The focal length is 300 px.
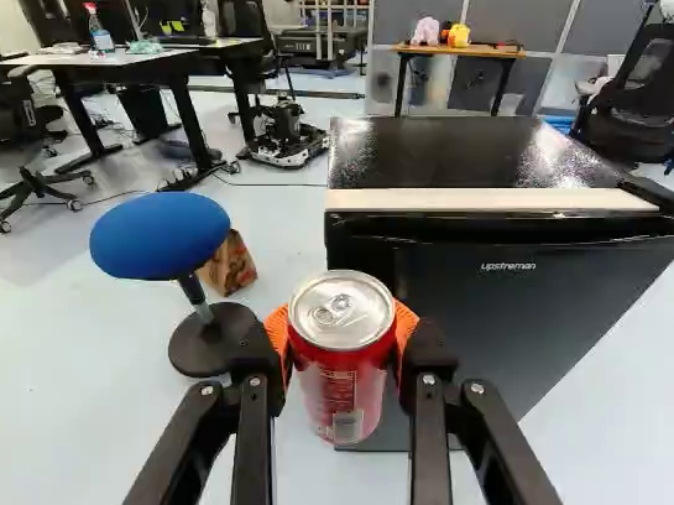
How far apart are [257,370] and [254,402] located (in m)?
0.020

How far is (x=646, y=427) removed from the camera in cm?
84.9

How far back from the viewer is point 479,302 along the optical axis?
16.83 inches

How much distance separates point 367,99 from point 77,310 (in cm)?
312.2

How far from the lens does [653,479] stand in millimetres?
744

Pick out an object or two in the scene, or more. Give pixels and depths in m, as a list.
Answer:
- can [340, 378]: 0.137 m
- cardboard box [230, 266]: 1.234 m
- small black fridge [501, 310]: 0.438 m

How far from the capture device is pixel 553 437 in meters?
0.837

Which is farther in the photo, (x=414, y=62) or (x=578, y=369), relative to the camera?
(x=414, y=62)

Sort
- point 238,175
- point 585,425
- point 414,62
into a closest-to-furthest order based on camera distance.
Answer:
point 585,425, point 238,175, point 414,62

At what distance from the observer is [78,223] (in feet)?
5.958

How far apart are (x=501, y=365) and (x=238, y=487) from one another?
583 millimetres

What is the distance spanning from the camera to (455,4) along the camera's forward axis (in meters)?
2.566

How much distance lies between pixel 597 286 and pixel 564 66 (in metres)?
3.253

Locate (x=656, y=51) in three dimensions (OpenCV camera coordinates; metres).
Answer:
(1.486, -0.938, 1.321)

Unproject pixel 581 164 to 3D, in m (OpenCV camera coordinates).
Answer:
(0.394, -0.142, 0.472)

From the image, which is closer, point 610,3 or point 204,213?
point 204,213

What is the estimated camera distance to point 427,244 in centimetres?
36.4

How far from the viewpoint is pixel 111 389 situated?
3.253 feet
